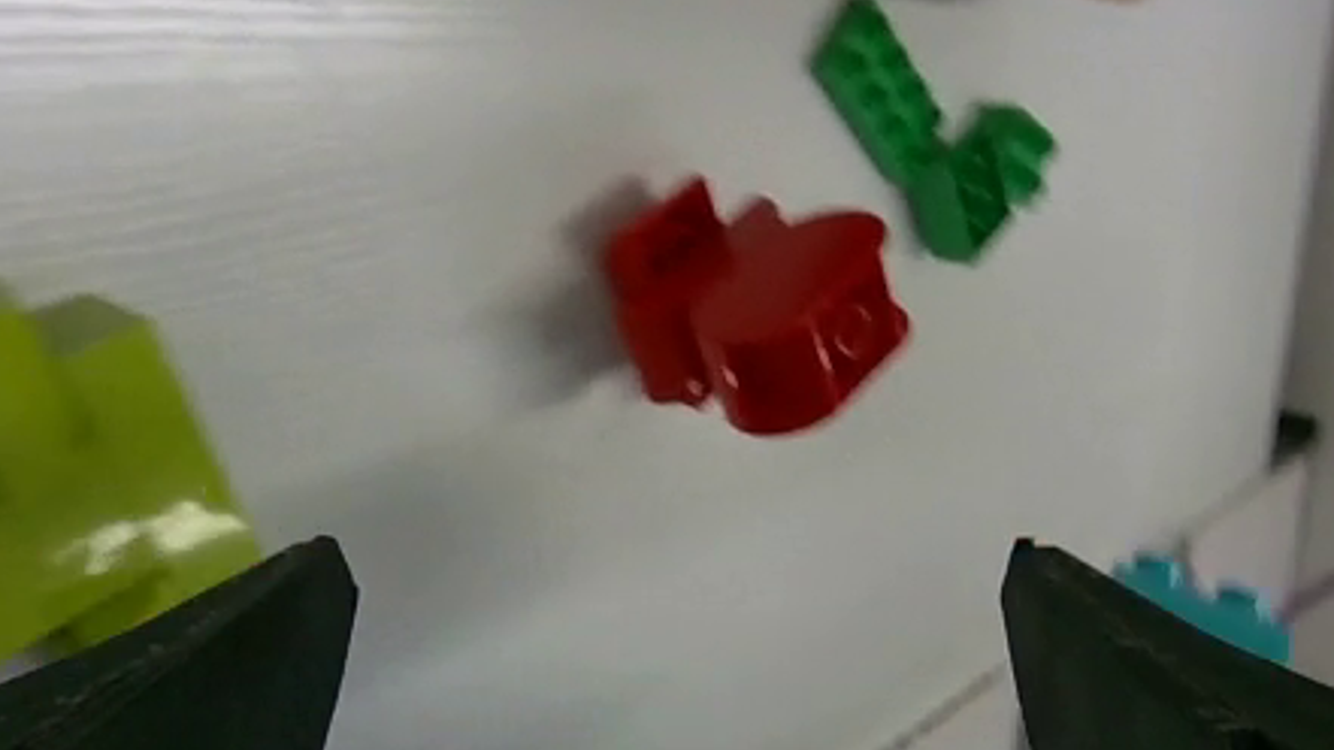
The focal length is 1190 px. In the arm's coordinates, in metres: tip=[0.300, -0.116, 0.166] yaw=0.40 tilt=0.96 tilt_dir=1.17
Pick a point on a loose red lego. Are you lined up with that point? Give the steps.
Loose red lego: at (760, 306)
Where the gripper would land if it went straight down: (161, 374)
Gap right in the image ≈ 0.128 m
Gap up in the image ≈ 0.005 m
Image right, in the arm's axes = (cos(yaw), sin(yaw)) = (cos(0.40), sin(0.40)) = (0.921, 0.389)
Image up, in the arm's axes = (-sin(yaw), cos(yaw)) = (-0.389, 0.921)
Move = gap right * image right + gap up * image up = 0.128 * (0.921, 0.389) + 0.005 * (-0.389, 0.921) = (0.116, 0.054) m
Goal = tip + move = (0.300, -0.116) + (0.116, 0.054) = (0.416, -0.062) m
Length of the move = sqrt(0.116^2 + 0.054^2) = 0.128 m
Lined up (within 0.02 m)? 0.128 >= 0.02, so no
